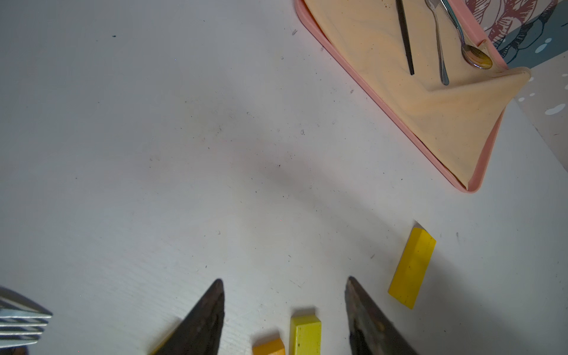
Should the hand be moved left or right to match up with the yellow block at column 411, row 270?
right

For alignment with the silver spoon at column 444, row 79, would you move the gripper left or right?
right

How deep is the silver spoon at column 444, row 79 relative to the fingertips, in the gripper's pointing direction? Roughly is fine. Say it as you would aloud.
two hundred eighty-three millimetres

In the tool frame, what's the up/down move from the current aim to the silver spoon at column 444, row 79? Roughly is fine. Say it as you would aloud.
seventy-two millimetres up

